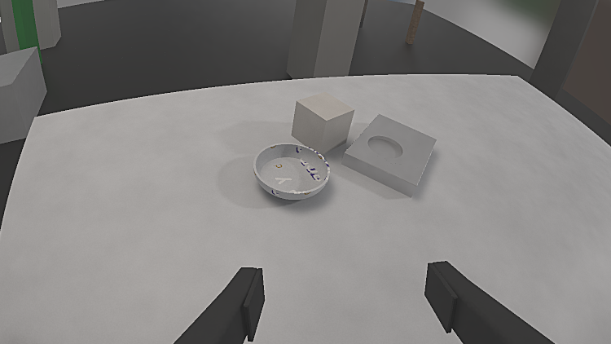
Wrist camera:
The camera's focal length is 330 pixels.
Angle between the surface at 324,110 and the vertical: 90 deg
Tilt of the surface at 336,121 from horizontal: 89 deg
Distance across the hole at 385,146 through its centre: 3 cm
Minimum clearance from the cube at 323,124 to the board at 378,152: 1 cm
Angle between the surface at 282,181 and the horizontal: 0 deg
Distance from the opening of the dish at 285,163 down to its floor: 1 cm
